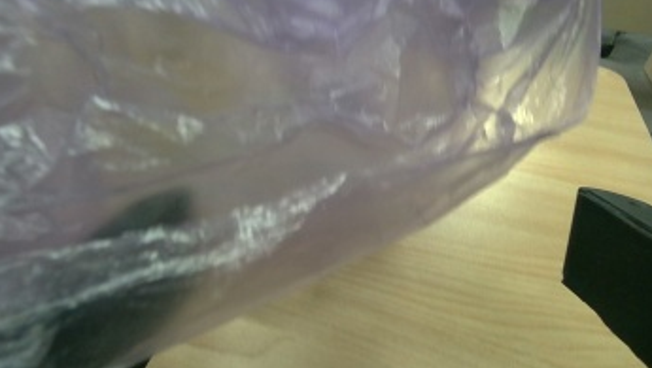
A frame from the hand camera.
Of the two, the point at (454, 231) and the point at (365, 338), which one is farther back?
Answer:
point at (454, 231)
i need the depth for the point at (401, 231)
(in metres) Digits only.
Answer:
0.220
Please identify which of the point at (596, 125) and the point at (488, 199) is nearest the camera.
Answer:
point at (488, 199)
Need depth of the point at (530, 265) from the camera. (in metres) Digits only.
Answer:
0.204
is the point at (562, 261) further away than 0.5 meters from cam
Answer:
nope
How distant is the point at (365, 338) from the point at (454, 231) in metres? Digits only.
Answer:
0.080
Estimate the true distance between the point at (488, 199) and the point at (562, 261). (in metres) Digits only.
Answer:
0.052
